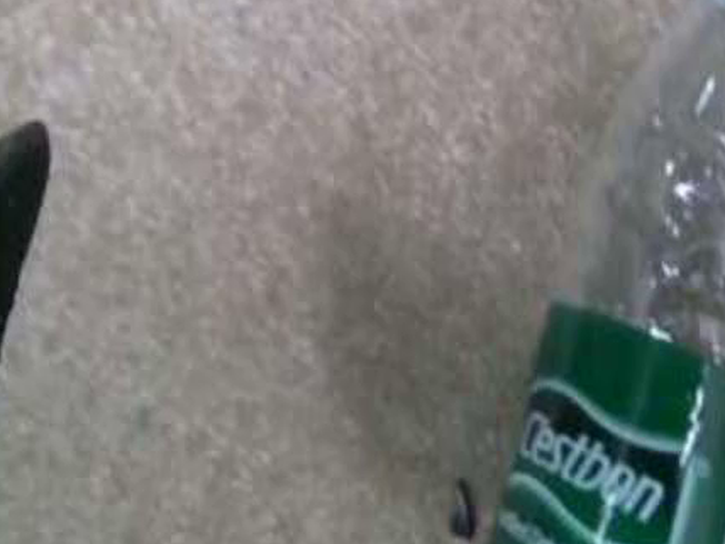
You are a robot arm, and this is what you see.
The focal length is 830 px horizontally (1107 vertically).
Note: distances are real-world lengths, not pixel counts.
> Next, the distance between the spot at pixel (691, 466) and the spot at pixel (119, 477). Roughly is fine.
I'd say 161mm.
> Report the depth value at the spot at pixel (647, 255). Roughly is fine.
Roughly 190mm.
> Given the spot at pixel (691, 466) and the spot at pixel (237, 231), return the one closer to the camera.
Pretty sure it's the spot at pixel (691, 466).
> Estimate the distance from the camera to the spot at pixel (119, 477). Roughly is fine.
Its depth is about 252mm.
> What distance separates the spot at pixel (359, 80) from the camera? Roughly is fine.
About 243mm from the camera.
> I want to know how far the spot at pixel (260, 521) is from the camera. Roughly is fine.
Roughly 250mm.
